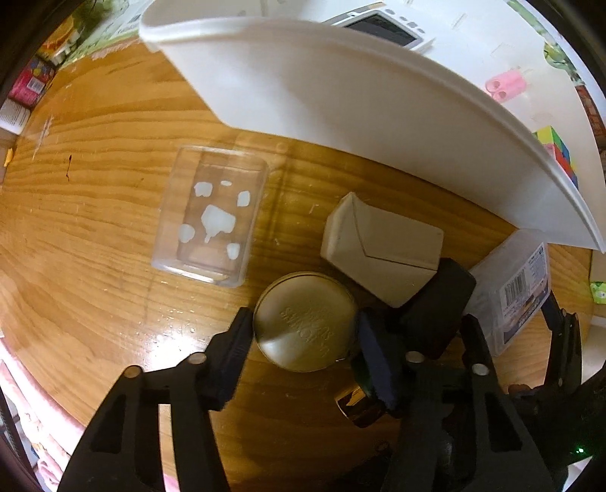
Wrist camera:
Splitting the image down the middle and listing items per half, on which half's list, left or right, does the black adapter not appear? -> left
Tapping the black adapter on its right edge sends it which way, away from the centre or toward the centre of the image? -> toward the centre
